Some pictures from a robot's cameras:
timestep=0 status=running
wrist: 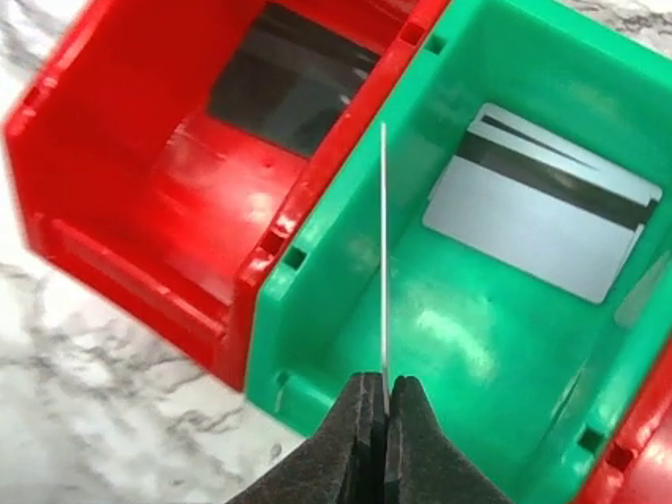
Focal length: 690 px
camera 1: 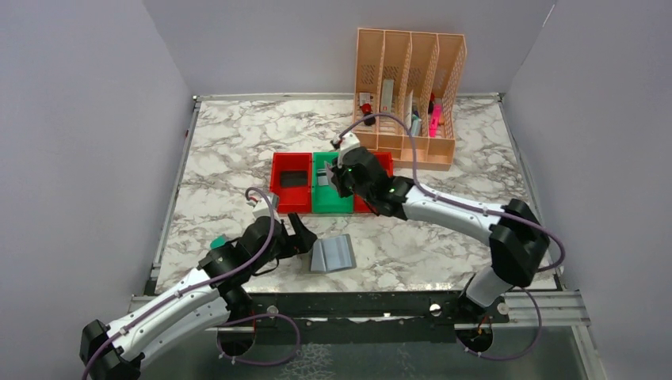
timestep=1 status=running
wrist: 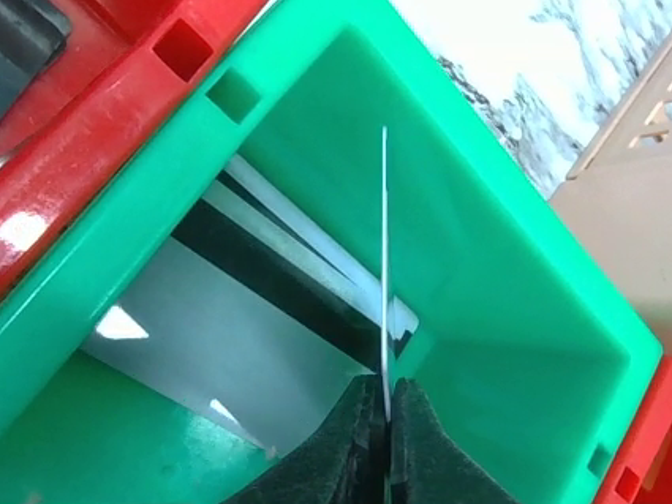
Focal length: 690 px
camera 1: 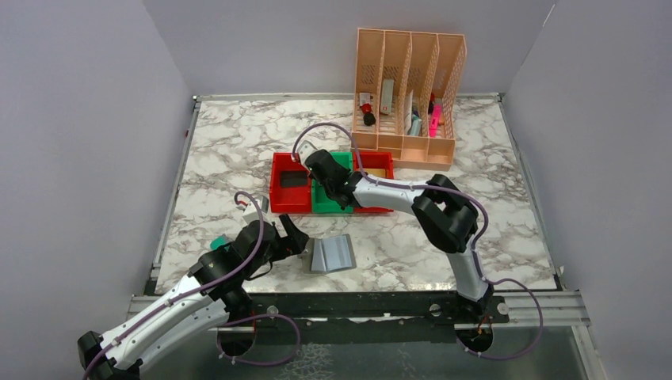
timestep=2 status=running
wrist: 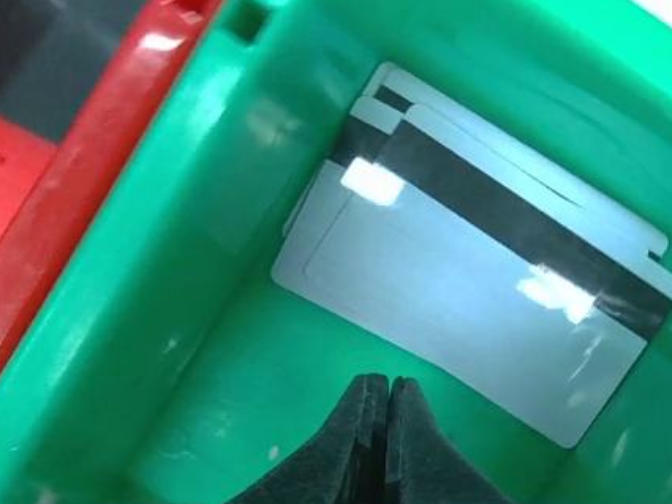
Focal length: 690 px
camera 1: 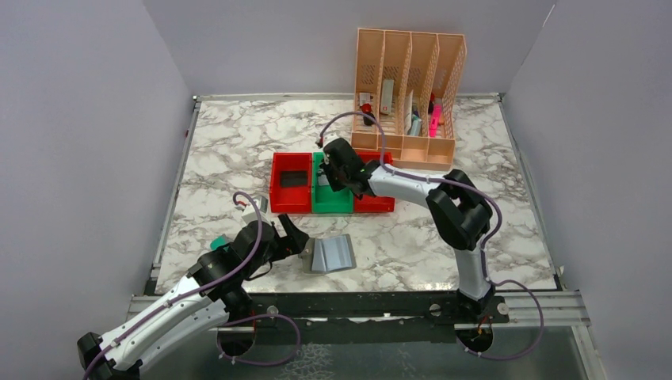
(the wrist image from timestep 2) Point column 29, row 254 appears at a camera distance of 11.3 centimeters.
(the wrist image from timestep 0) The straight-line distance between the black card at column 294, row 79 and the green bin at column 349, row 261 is 11.2 centimeters.
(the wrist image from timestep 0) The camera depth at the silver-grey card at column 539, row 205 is 29.4 centimeters.
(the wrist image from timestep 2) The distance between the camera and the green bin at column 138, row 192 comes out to 11.0 centimeters.
